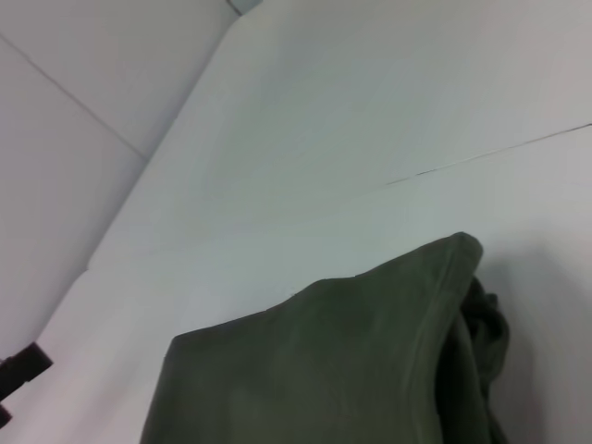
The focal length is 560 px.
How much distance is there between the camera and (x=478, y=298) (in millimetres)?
285

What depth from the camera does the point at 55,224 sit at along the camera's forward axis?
849 millimetres

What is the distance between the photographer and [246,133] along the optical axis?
28.25 inches

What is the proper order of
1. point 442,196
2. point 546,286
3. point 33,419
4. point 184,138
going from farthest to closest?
1. point 184,138
2. point 33,419
3. point 442,196
4. point 546,286

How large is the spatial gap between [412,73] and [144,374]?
37.2 centimetres

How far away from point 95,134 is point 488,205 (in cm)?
73.0

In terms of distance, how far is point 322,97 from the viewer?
62.4cm

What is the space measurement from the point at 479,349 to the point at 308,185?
28.4 centimetres

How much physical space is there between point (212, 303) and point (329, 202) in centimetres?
14.4

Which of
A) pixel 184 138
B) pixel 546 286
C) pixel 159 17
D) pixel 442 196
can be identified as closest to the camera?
pixel 546 286

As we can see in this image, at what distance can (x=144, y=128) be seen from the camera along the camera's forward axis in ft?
3.206

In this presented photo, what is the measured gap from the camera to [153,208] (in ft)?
2.603

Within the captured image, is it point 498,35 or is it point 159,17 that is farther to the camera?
point 159,17

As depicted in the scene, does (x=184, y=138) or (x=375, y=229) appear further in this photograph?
(x=184, y=138)

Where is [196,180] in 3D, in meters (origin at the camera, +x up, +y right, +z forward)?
(0.057, -0.139, 0.742)

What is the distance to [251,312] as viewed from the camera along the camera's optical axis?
461 millimetres

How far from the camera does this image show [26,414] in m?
0.661

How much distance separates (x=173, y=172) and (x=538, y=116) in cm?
57.2

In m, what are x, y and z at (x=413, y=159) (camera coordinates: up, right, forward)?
(0.050, 0.088, 0.436)

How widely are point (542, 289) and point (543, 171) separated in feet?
0.274

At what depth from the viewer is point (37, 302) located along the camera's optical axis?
81.8 cm

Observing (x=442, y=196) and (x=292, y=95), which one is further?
(x=292, y=95)

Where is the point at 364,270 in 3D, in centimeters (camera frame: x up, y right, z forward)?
(-3.3, 4.5, 39.4)
